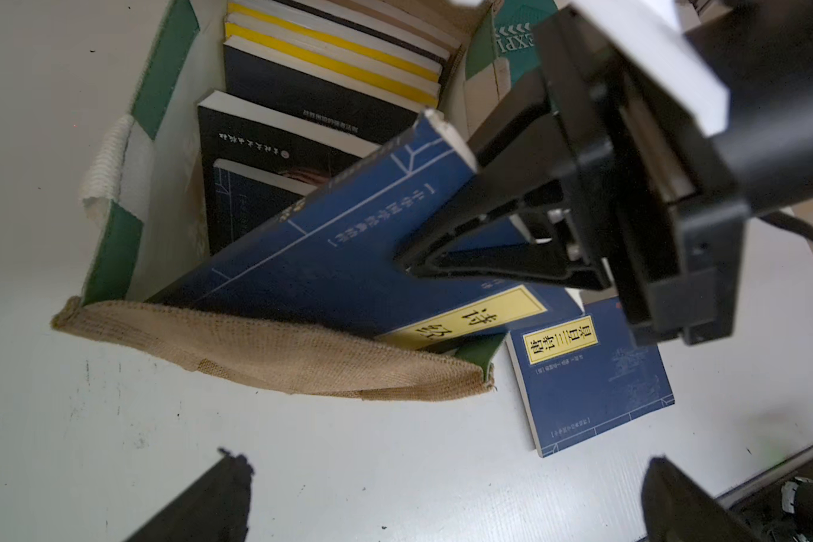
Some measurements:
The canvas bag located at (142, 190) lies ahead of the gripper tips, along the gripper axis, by 120 millimetres.
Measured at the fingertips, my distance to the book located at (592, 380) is 384 millimetres.
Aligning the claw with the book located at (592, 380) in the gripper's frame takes 161 millimetres to the right and 223 millimetres down.
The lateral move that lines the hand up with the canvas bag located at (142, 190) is 146 millimetres to the left.
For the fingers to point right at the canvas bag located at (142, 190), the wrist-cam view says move up.
